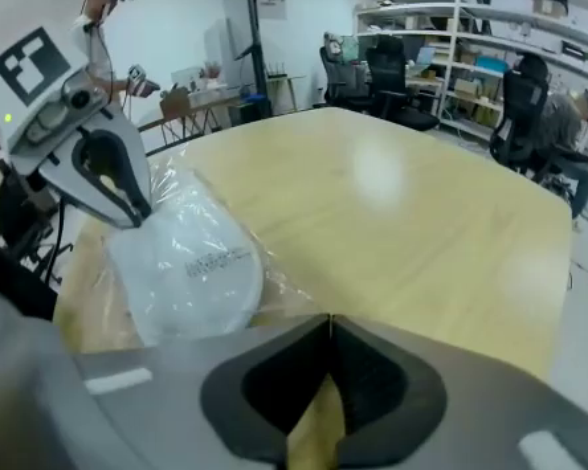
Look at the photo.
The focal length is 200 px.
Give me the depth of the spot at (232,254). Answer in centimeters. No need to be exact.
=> Roughly 15 cm from the viewpoint.
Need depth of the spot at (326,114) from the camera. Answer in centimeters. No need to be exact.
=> 45 cm.
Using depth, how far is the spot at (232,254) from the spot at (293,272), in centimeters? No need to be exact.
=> They're about 5 cm apart.
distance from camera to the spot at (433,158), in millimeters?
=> The spot at (433,158) sits about 234 mm away.
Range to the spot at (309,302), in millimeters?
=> I'd say 126 mm.
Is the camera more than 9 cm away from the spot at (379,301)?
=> yes
